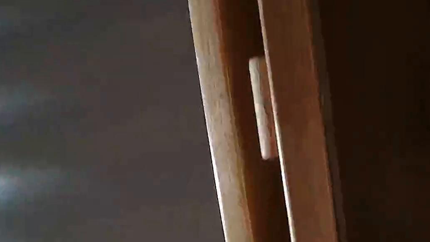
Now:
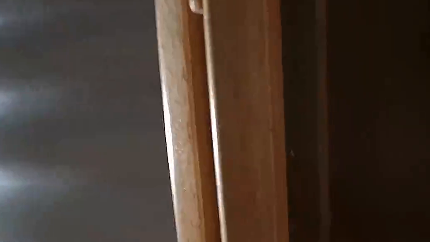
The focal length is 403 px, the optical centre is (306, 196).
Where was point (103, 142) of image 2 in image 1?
[107, 217]
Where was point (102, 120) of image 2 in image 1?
[104, 197]
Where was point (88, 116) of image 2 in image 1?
[90, 193]
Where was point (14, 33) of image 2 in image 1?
[10, 118]
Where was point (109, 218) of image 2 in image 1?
out of view
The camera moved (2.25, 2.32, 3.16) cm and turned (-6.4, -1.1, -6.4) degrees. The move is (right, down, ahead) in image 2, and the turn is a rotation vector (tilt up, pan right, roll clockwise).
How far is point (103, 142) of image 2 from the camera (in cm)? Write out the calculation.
In image 1: (107, 217)
Lens distortion: too large to triangulate
Depth by eye ≈ 102.4 cm
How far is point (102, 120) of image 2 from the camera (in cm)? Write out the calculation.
In image 1: (104, 197)
Lens distortion: too large to triangulate
Depth by eye ≈ 101.3 cm
